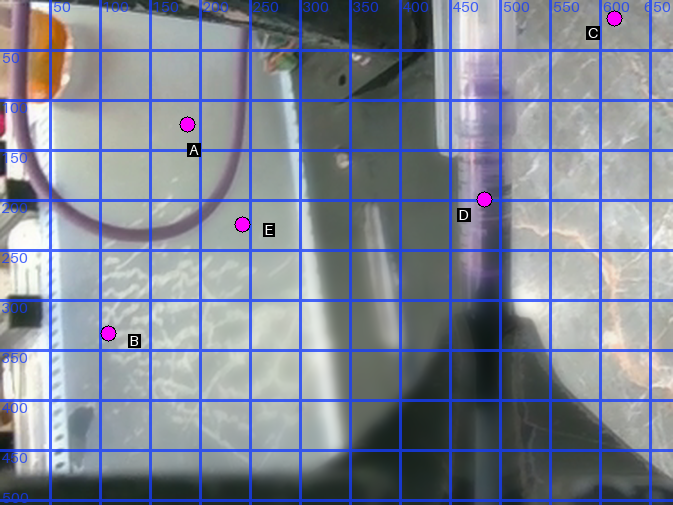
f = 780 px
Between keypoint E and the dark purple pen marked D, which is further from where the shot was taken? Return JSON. {"answer": "keypoint E"}
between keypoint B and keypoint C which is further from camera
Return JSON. {"answer": "keypoint B"}
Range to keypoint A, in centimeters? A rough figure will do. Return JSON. {"answer_cm": 55}
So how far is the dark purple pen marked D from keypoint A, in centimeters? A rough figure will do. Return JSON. {"answer_cm": 43}
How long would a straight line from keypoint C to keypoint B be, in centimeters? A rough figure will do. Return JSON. {"answer_cm": 45}
